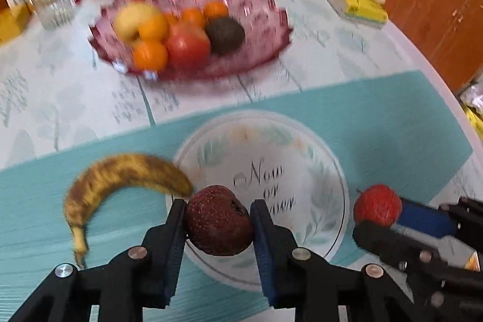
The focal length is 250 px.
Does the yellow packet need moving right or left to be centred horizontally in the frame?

left

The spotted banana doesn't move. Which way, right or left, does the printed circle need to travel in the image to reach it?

left

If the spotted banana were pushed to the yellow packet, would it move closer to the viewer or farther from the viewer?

farther

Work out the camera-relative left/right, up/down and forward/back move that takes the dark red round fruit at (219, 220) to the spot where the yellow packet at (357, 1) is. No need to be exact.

right by 33 cm, up by 36 cm and forward by 33 cm

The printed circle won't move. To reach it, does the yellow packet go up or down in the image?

down

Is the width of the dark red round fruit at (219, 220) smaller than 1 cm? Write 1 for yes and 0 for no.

0

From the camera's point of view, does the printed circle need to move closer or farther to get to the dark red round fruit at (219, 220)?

closer

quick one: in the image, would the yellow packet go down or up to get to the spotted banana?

down

